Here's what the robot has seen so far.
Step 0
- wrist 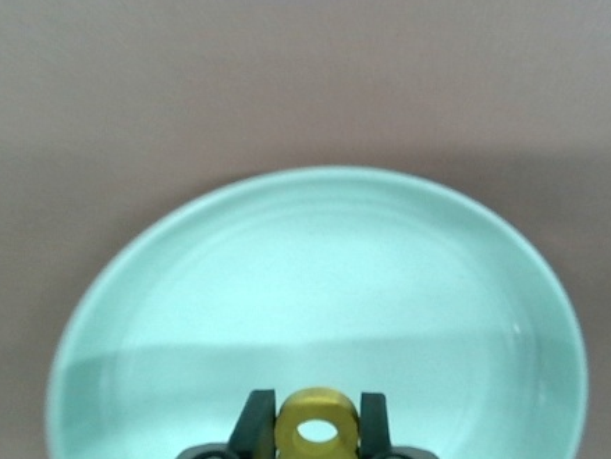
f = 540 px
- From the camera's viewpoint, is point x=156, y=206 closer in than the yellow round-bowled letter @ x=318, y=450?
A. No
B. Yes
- A.
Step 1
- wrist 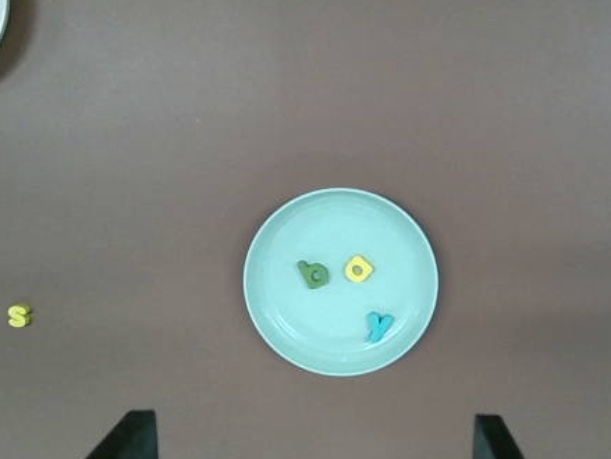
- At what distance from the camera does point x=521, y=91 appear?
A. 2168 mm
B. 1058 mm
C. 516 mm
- C.
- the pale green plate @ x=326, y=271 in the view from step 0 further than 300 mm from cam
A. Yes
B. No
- B.
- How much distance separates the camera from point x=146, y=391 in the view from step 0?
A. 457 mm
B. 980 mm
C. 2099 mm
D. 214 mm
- D.
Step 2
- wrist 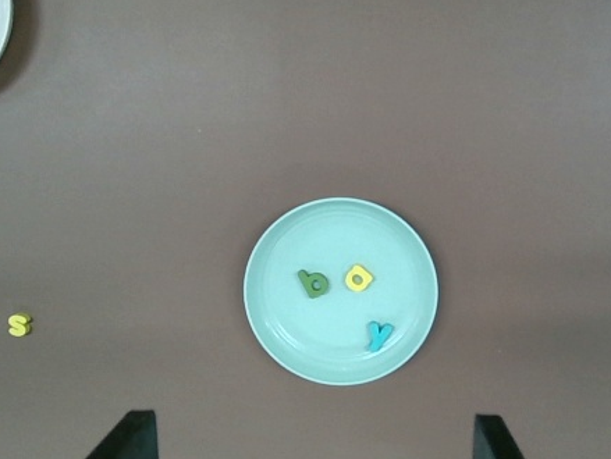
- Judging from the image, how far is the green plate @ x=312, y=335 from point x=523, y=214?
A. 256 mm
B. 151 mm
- A.
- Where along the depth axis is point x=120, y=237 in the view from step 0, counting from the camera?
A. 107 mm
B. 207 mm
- B.
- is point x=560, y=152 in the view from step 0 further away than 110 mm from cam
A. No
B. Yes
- B.
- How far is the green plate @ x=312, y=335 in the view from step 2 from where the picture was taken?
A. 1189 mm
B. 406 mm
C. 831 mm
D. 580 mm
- D.
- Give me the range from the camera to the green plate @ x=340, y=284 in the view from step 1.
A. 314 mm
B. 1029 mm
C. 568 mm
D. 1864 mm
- C.
